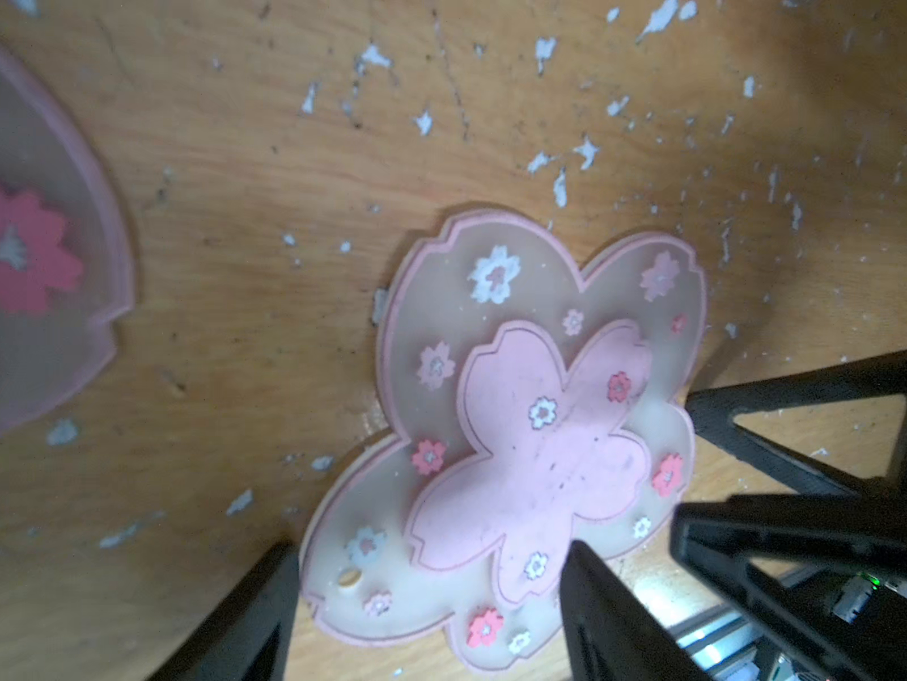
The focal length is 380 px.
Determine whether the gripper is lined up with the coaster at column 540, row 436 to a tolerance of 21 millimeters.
no
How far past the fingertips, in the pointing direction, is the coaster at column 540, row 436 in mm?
Something like 33 millimeters.
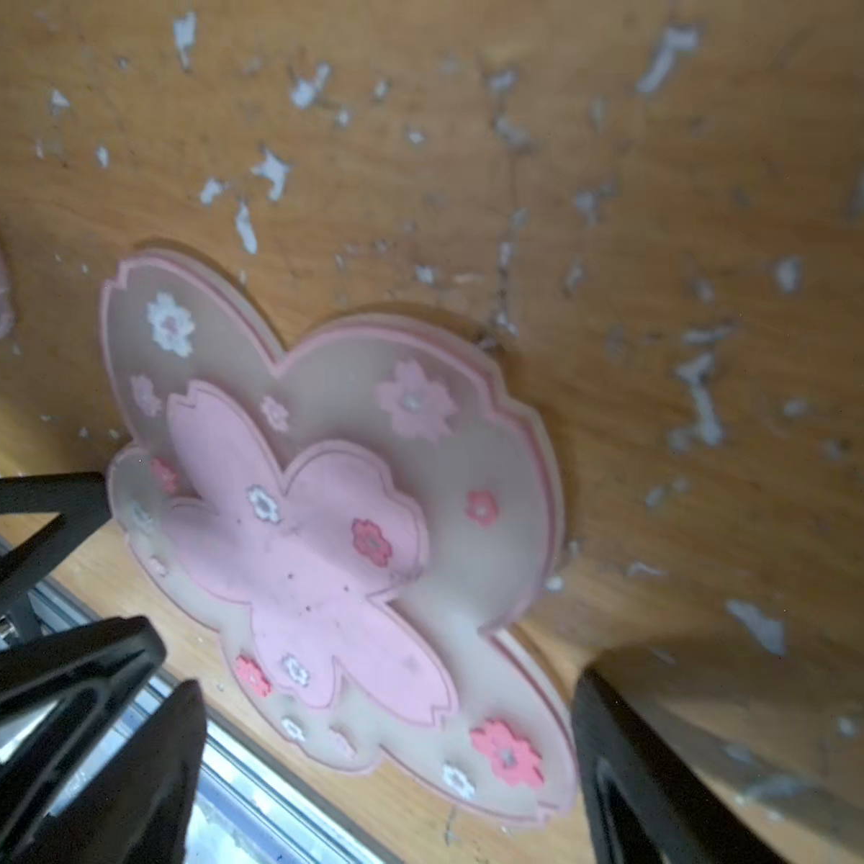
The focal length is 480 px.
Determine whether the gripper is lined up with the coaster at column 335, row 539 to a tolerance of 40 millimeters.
yes
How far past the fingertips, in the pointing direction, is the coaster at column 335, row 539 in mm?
Something like 27 millimeters.
